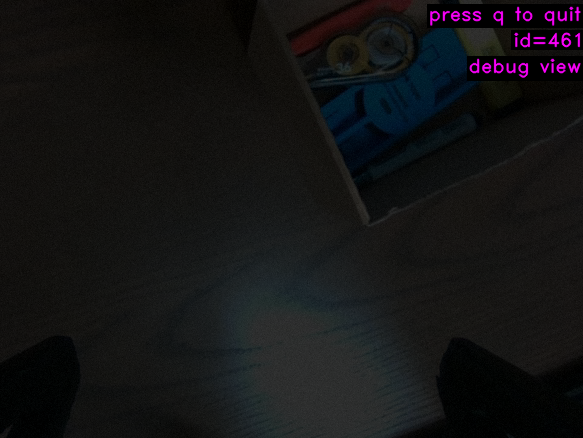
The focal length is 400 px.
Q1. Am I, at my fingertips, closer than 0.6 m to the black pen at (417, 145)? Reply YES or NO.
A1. YES

